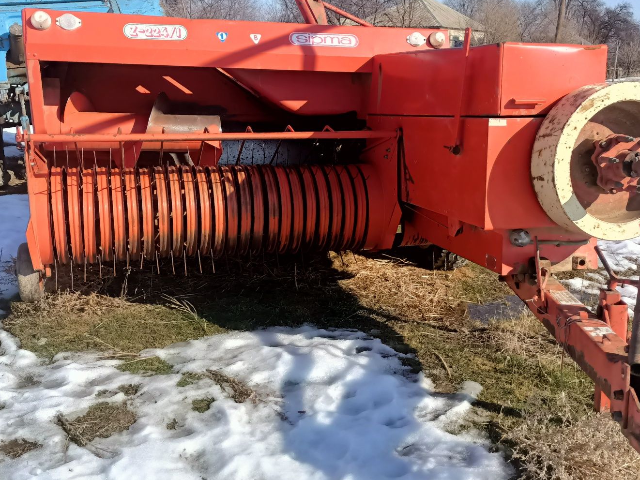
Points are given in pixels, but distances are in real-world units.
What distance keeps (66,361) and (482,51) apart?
251 centimetres

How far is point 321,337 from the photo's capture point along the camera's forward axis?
3.49 m

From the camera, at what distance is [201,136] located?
134 inches

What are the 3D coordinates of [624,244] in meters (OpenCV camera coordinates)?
(2.64, 0.03, 5.36)

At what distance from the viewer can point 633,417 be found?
1904mm

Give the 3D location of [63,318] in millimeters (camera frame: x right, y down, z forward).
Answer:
(-1481, 451, 3621)

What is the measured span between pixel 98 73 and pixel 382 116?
70.8 inches

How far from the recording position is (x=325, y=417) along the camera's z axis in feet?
8.84

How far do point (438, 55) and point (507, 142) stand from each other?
685 millimetres

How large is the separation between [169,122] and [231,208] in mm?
744

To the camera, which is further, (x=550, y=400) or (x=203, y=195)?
(x=203, y=195)

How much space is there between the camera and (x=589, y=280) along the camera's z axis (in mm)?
4430

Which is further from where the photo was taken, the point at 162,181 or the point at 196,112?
the point at 196,112

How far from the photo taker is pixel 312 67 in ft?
12.1

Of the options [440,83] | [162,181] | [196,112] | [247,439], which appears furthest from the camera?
[196,112]

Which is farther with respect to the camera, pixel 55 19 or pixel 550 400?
pixel 55 19

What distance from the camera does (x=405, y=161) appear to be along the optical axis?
11.3 ft

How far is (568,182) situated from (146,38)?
2.34 meters

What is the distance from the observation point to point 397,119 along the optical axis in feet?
11.4

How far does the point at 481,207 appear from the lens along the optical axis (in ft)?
8.72

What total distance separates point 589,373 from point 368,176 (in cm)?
184

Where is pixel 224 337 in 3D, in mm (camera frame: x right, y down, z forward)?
(-533, 541, 3483)

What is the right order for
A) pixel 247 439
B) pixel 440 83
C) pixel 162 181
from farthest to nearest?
pixel 162 181 → pixel 440 83 → pixel 247 439
